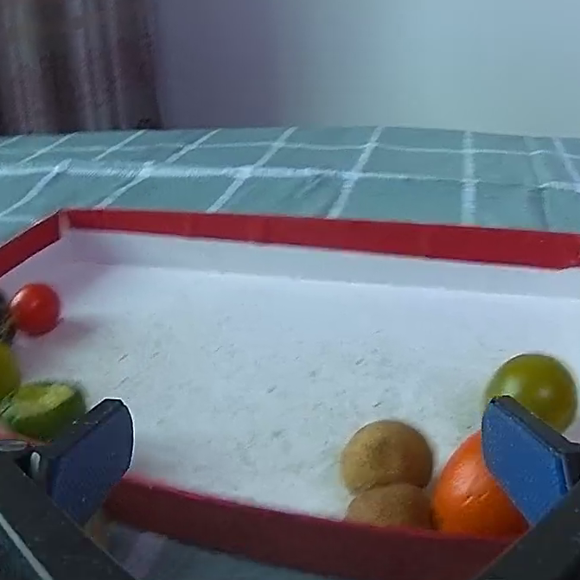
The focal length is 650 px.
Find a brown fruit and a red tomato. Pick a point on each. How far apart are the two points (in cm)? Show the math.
Brown fruit: pixel (384, 453), depth ≈ 18.9 cm
Red tomato: pixel (34, 304), depth ≈ 29.8 cm
Difference in the image plane ≈ 16.1 cm
Depth difference = 29.8 − 18.9 = 10.9 cm
Distance = √(difference in the image plane² + depth difference²) = √(16.1² + 10.9²) = 19.4 cm
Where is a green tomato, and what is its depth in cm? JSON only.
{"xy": [538, 382], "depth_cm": 19.9}
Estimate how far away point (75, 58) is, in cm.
123.5
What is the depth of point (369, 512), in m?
0.170
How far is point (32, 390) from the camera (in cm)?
21.3
